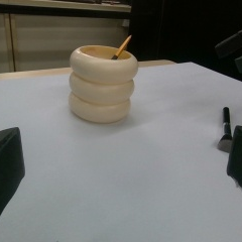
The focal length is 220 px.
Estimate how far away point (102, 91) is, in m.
0.305
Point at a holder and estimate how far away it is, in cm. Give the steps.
Position in the image: (102, 83)
Edges: (69, 83), (133, 85)
Span in pixels = √((133 - 69)² + (85 - 83)²) = 64 px
Actual span ≈ 9.4 cm
Depth = focal length · actual span / span in pixels = 220 · 9.4 / 64 = 32.3 cm
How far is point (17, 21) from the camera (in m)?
1.377
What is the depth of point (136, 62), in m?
0.321
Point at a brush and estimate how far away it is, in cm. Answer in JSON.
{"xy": [226, 130], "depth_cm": 34.5}
